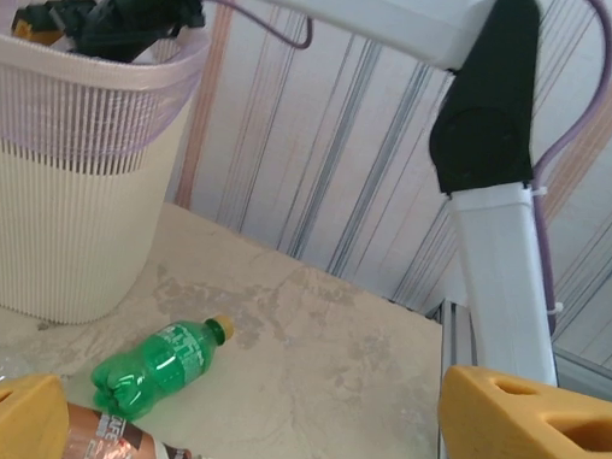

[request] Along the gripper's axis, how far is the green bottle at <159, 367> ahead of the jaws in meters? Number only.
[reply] 0.260
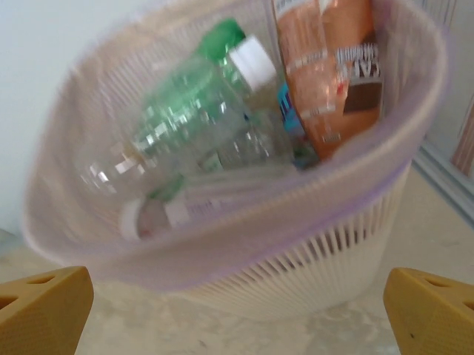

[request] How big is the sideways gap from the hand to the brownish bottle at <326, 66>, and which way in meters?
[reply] right 0.053
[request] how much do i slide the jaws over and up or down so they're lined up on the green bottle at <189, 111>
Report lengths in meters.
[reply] left 0.039 / up 0.014
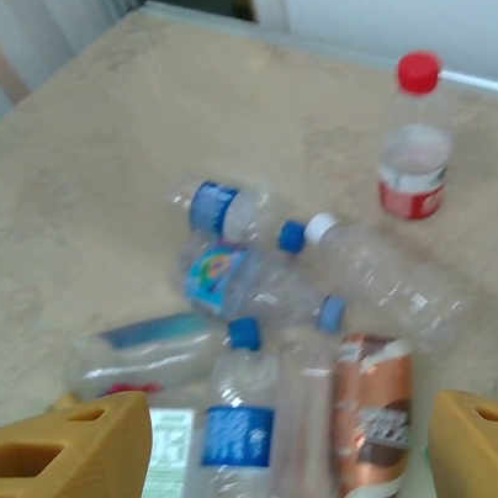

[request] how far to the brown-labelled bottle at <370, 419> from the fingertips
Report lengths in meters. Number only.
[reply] 0.263
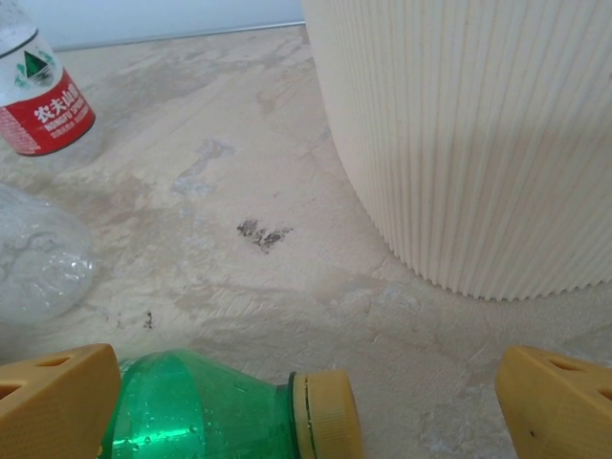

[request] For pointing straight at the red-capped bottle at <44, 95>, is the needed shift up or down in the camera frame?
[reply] up
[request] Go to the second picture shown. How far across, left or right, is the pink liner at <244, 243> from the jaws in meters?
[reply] right 0.004
